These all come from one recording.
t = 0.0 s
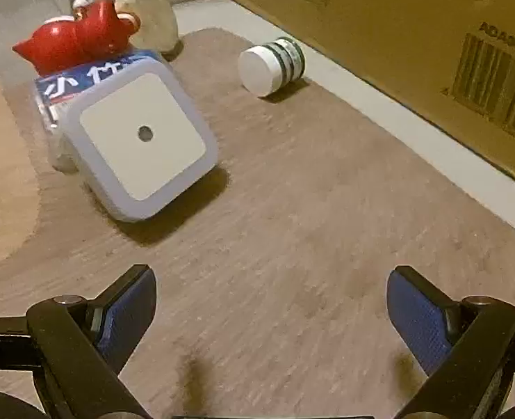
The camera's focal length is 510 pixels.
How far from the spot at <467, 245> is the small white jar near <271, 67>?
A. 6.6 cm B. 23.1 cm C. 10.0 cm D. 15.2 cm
D. 15.2 cm

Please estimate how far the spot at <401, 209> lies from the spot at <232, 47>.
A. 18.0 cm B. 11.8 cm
A. 18.0 cm

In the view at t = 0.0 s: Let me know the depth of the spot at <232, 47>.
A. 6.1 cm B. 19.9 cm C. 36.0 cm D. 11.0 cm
C. 36.0 cm

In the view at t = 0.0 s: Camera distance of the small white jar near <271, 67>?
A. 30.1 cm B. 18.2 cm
A. 30.1 cm

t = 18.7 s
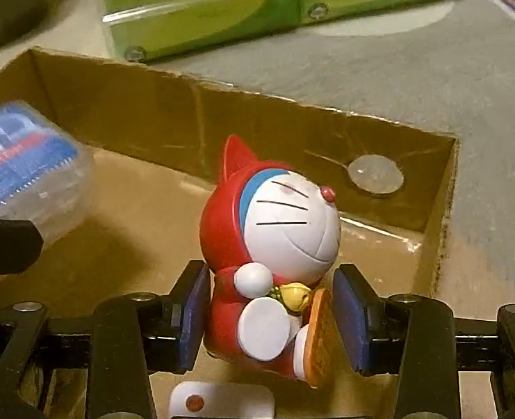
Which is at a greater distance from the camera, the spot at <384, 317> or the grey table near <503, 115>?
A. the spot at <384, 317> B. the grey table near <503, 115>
B. the grey table near <503, 115>

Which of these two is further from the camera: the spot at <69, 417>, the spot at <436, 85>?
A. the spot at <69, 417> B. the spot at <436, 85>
B. the spot at <436, 85>

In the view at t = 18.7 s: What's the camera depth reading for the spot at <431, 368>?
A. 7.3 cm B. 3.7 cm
A. 7.3 cm

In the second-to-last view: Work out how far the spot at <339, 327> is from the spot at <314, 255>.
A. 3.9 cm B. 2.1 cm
A. 3.9 cm

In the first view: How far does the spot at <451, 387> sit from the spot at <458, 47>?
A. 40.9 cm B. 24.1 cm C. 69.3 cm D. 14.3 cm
B. 24.1 cm

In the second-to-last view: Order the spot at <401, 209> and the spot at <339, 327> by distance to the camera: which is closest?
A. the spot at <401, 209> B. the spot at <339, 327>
B. the spot at <339, 327>

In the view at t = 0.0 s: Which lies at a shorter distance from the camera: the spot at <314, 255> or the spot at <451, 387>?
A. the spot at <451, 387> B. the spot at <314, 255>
A. the spot at <451, 387>

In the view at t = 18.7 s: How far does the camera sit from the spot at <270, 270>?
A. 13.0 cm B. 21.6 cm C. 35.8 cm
A. 13.0 cm

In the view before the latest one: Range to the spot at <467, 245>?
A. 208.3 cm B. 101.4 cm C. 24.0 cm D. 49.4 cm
C. 24.0 cm

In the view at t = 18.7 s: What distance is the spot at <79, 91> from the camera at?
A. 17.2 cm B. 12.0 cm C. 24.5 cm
C. 24.5 cm

